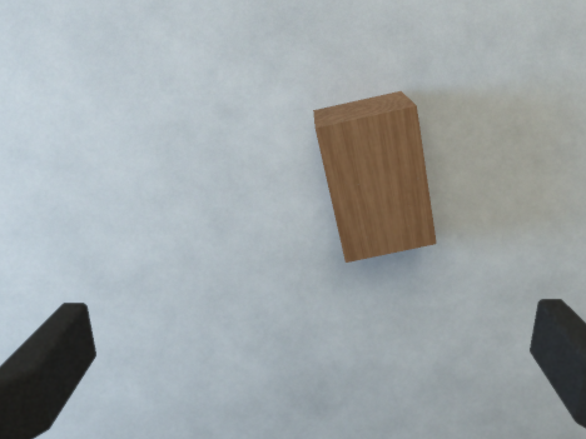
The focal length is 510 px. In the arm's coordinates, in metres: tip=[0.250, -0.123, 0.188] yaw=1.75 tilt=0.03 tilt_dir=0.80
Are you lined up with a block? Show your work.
Block: at (376, 175)
Where the gripper would land: (306, 130)
Error right in the image ≈ 0.033 m
Error up in the image ≈ -0.013 m
Image right, in the arm's axes = (cos(yaw), sin(yaw)) = (cos(1.75), sin(1.75)) = (-0.178, 0.984)
Image up, in the arm's axes = (-sin(yaw), cos(yaw)) = (-0.984, -0.178)
Move = error right × image right + error up × image up = 0.033 × (-0.178, 0.984) + (-0.013) × (-0.984, -0.178) = (0.007, 0.035) m
Goal = tip + move = (0.250, -0.123) + (0.007, 0.035) = (0.257, -0.088) m
Length of the move = √(0.007² + 0.035²) = 0.036 m
Lined up (within 0.02 m)? 0.036 ≥ 0.02, so no
